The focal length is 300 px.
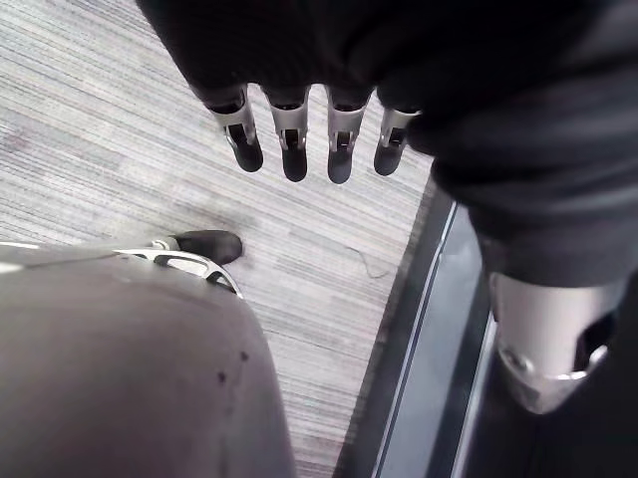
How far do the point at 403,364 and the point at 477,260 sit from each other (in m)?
0.237

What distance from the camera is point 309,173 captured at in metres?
0.612

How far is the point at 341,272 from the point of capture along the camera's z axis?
62.2 centimetres

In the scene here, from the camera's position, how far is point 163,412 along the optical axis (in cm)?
9.5

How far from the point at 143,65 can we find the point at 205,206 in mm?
263

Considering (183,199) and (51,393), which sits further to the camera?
(183,199)

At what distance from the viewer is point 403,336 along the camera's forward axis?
1.828ft

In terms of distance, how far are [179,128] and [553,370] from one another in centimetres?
61.3

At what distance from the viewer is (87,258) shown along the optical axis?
0.177 meters

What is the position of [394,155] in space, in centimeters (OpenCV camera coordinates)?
(3.5, -4.9, 16.0)

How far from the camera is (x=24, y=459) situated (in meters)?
0.064

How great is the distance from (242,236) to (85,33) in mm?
424

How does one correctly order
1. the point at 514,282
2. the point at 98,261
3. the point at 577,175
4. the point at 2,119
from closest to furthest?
the point at 577,175 → the point at 514,282 → the point at 98,261 → the point at 2,119

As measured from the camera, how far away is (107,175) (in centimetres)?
50.7

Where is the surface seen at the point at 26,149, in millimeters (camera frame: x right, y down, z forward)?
(-476, -154, 475)

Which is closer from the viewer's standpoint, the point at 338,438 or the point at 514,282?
the point at 514,282

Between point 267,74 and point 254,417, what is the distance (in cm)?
12.9

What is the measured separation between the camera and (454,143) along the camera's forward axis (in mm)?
61

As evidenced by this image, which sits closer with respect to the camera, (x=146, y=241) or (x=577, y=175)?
(x=577, y=175)

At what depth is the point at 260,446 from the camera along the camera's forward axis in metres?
0.119

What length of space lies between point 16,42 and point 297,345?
0.693 meters

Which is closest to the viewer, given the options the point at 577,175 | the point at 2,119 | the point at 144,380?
the point at 577,175

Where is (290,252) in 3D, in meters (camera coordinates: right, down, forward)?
(-0.073, 0.010, 0.594)
